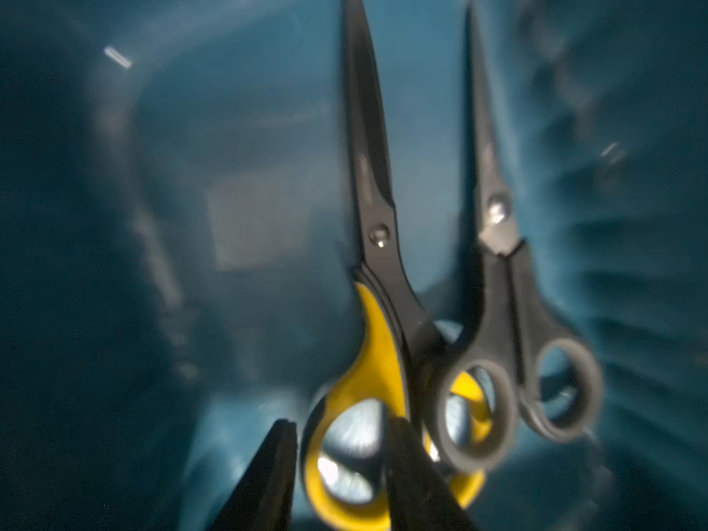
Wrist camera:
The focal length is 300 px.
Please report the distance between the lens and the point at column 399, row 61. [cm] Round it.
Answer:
10 cm
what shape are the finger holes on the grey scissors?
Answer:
They're rounded, oval loops.
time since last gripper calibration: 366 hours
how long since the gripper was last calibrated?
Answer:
366 hours
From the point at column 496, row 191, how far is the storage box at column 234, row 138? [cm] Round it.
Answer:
9 cm
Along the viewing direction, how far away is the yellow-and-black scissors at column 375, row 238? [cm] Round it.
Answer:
10 cm
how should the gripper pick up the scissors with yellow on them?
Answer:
Grip them by the handle and keep the sharp blades pointed away from people.
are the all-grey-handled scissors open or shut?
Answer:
Their blades are shut.
